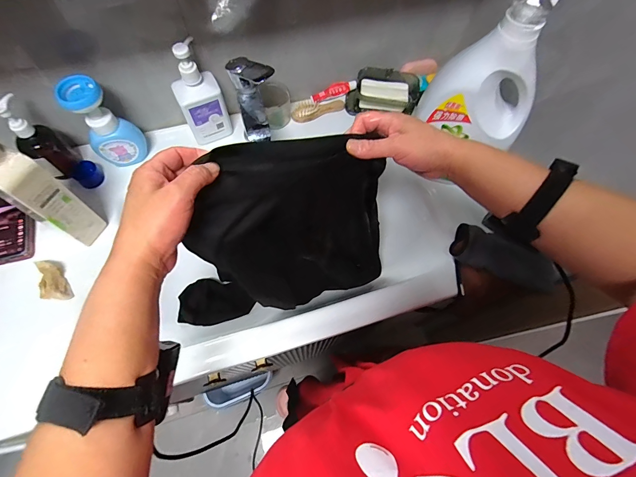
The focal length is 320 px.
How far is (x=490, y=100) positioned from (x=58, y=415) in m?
0.616

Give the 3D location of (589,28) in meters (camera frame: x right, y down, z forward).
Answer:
(0.428, -0.332, 0.512)

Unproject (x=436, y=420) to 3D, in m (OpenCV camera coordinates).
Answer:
(0.075, 0.115, 0.205)

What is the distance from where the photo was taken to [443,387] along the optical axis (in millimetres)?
225

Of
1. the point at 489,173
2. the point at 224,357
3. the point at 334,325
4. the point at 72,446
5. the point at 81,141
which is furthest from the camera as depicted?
the point at 81,141

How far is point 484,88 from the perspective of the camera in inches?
18.75

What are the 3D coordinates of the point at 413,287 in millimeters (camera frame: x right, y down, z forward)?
(178, 91, 604)

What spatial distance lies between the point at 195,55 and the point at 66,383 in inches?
22.22

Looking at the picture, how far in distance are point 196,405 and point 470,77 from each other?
1.330m

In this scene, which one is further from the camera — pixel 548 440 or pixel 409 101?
pixel 409 101

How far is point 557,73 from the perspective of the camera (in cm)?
58.5

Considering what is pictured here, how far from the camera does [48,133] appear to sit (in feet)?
1.897

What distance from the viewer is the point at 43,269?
21.20 inches

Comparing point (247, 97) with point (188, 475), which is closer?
point (247, 97)

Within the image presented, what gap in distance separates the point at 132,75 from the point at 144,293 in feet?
1.801

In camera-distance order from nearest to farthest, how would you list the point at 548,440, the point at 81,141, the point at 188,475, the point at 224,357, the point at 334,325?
the point at 548,440 < the point at 224,357 < the point at 334,325 < the point at 81,141 < the point at 188,475

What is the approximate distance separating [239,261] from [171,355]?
12.1cm

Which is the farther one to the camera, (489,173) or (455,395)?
(489,173)

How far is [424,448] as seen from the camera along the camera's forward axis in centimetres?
20.5

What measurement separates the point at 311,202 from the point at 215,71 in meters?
0.388

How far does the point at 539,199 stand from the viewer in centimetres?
35.8

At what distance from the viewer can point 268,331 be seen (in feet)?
1.879

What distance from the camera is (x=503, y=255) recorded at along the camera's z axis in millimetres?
563
